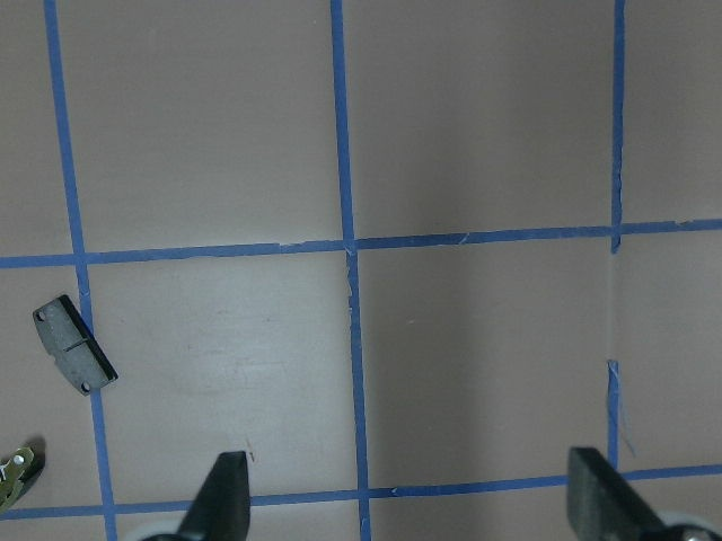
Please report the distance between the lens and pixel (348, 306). 476 millimetres
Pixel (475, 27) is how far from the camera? 449 millimetres
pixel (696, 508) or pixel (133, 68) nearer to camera Pixel (133, 68)
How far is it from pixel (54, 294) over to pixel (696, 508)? 642 millimetres
